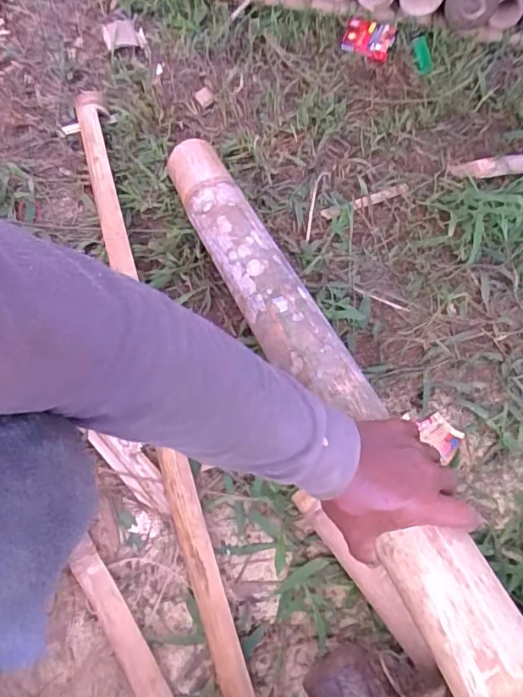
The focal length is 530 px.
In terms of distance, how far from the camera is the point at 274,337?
55.2cm

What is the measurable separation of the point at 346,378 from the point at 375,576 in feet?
0.67

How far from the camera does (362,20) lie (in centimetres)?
105.0

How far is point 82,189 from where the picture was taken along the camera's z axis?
765 mm

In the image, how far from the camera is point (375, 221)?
823 mm

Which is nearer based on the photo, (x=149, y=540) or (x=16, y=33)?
(x=149, y=540)

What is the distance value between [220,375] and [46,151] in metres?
0.66

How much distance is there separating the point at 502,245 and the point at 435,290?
144mm

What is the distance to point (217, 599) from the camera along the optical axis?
1.742ft

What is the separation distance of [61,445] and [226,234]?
0.43m

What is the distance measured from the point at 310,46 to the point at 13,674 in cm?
109.7

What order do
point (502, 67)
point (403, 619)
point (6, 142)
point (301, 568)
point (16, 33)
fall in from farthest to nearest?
point (502, 67) > point (16, 33) > point (6, 142) > point (301, 568) > point (403, 619)

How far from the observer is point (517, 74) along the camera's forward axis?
1078 mm

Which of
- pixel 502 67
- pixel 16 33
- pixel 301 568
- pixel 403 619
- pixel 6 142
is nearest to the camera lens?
pixel 403 619

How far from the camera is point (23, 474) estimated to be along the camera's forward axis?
0.23 meters

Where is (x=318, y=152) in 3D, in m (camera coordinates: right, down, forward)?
(0.094, -0.323, 0.869)

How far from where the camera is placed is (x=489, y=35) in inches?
42.97

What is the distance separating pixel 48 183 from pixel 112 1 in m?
0.50

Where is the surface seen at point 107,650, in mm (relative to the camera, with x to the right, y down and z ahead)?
(-152, 297, 519)

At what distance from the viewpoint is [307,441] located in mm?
375

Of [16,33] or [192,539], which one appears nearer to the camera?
[192,539]

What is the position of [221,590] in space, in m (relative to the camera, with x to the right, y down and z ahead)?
(-0.041, 0.246, 0.535)
